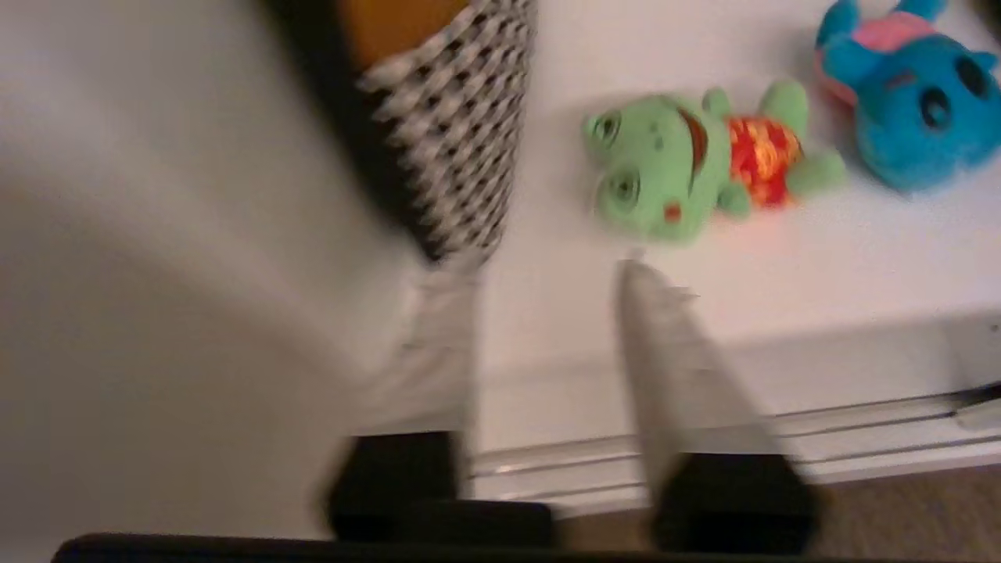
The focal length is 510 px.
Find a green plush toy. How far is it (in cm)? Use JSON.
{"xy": [697, 159], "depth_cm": 34.3}
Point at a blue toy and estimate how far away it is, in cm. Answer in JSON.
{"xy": [916, 83], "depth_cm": 35.2}
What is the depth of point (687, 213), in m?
0.349
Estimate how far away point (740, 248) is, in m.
0.400
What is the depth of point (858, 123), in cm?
37.9
